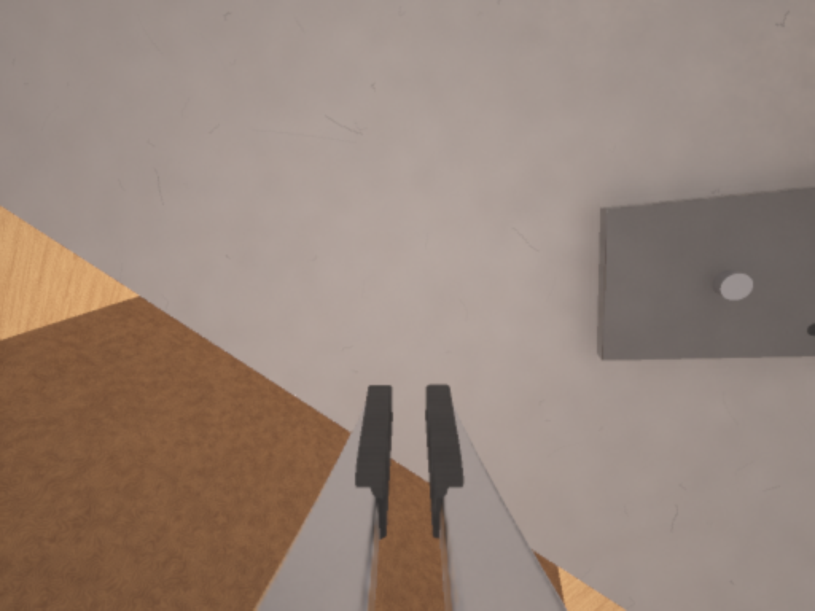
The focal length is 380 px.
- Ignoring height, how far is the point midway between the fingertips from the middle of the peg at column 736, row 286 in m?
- 0.12 metres
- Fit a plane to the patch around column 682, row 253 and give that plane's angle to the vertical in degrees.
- 90 deg
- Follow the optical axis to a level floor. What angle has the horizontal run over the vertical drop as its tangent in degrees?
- 21 deg
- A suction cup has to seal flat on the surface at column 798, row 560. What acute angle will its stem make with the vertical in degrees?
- 0 deg
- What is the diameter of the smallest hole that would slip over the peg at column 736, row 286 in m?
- 0.01 metres
